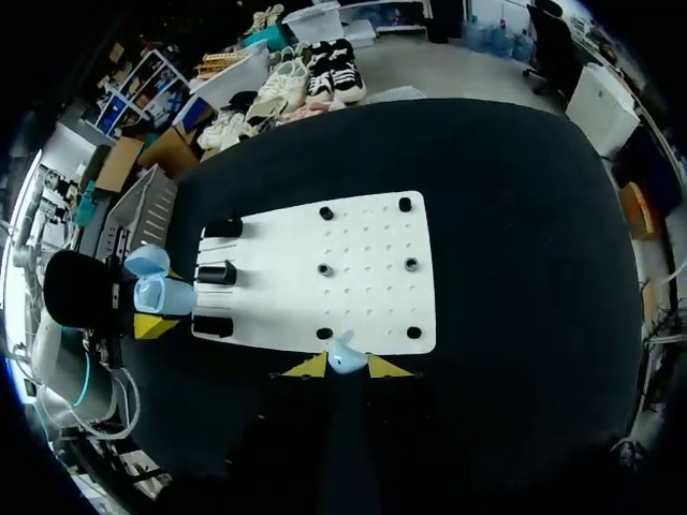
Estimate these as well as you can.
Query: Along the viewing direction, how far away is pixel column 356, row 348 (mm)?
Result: 196 mm
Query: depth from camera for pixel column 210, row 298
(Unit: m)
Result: 0.250 m
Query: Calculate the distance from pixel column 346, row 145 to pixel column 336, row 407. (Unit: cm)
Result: 30.6 cm
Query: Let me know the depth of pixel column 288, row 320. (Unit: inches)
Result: 8.6 in
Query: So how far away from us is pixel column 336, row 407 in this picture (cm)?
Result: 19.5 cm
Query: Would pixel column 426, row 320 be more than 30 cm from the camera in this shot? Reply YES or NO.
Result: NO
